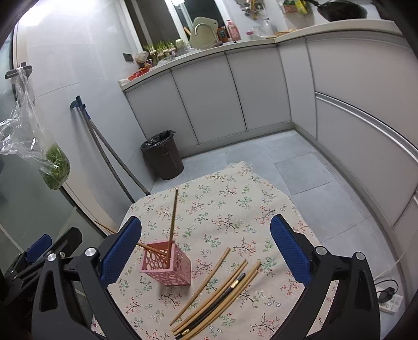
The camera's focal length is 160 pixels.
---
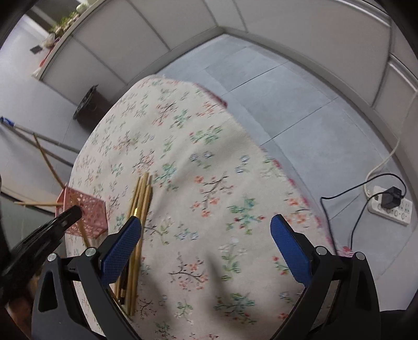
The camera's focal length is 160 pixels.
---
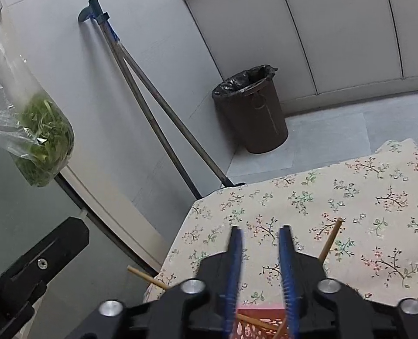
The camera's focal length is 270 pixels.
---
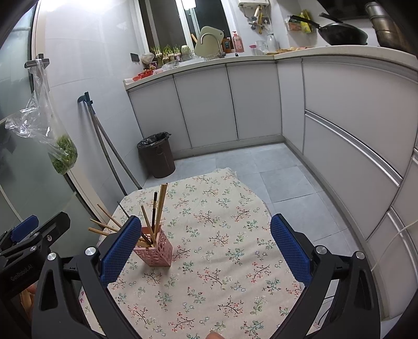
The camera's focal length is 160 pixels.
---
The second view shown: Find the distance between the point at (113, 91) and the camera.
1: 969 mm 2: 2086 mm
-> 1
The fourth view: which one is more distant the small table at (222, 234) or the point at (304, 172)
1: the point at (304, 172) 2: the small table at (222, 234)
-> 1
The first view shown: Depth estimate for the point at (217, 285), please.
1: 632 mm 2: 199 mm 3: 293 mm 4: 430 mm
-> 3
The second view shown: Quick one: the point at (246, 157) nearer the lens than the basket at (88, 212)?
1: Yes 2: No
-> 1
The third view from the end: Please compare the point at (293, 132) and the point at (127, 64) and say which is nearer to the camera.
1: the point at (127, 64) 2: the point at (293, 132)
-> 2
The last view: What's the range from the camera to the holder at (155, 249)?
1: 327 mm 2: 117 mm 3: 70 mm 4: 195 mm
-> 1
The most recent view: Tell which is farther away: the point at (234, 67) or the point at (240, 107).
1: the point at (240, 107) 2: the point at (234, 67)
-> 1
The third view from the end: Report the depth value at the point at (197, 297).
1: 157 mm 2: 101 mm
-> 1
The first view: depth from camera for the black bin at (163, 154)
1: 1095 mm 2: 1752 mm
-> 1
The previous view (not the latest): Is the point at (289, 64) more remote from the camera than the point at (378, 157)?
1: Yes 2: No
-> 1
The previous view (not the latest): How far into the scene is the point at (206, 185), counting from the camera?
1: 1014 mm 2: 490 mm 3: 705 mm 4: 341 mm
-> 1
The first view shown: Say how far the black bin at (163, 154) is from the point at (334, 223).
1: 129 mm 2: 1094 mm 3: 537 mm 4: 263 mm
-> 2
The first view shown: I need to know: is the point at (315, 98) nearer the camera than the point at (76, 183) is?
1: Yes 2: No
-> 2
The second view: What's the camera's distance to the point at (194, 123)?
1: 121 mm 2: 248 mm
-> 2
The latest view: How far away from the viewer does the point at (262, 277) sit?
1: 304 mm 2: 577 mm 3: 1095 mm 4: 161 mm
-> 1
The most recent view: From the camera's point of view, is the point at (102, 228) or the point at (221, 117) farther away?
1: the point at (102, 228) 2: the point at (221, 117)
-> 2
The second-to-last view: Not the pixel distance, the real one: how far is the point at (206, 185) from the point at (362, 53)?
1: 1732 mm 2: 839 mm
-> 2
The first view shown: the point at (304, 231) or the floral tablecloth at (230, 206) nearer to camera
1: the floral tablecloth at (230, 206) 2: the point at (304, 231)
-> 2
